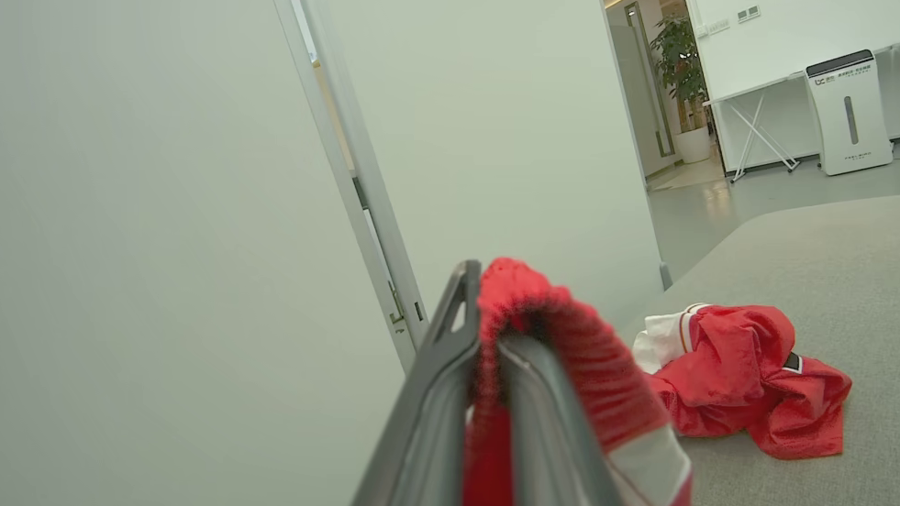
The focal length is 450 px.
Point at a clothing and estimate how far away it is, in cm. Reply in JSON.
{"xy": [732, 380], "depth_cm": 40.4}
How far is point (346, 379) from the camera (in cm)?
70.7
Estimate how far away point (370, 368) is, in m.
0.73
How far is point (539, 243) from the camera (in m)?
1.05
